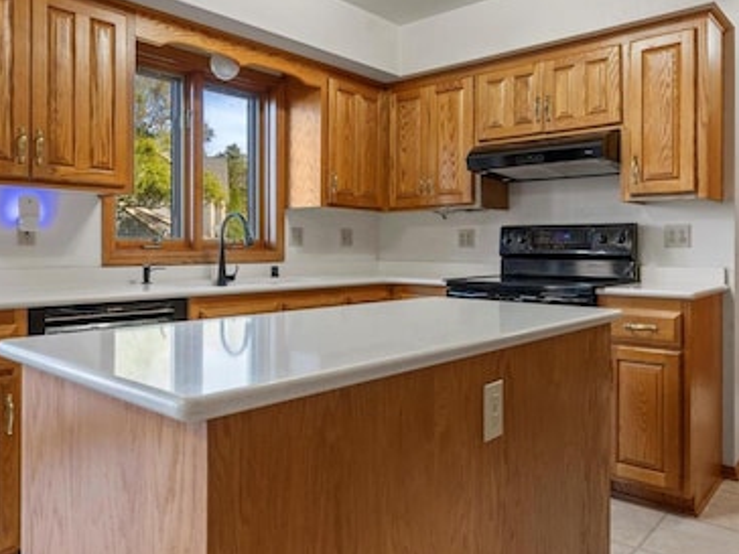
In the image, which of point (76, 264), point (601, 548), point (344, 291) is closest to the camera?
point (601, 548)

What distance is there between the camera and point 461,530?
1.30m

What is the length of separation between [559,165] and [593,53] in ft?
1.85

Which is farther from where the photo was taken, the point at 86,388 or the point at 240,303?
the point at 240,303

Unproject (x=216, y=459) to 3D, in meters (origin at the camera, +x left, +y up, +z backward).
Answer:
(0.20, -0.24, -0.87)

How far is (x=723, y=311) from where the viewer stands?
3088 millimetres

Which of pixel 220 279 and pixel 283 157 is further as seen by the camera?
pixel 283 157

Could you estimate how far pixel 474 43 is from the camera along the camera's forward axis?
3.59 metres

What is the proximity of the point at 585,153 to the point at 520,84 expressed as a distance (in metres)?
0.62

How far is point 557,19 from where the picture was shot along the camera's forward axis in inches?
128

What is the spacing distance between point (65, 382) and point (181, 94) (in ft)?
8.84

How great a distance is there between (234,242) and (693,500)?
261cm

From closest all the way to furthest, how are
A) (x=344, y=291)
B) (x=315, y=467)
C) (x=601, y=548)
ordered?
(x=315, y=467)
(x=601, y=548)
(x=344, y=291)

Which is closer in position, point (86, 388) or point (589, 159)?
point (86, 388)

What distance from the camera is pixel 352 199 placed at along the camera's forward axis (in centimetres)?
394

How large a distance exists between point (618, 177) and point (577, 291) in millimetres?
889

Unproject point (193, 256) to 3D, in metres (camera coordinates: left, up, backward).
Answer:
(0.94, 0.11, -3.48)

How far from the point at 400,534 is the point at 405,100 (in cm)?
327

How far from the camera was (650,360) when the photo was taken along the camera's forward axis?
8.96ft

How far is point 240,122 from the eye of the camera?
385 cm

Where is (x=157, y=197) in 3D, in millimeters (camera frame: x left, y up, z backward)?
(1115, 418, -3403)

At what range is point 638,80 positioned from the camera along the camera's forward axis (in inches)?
120

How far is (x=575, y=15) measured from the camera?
10.4 feet
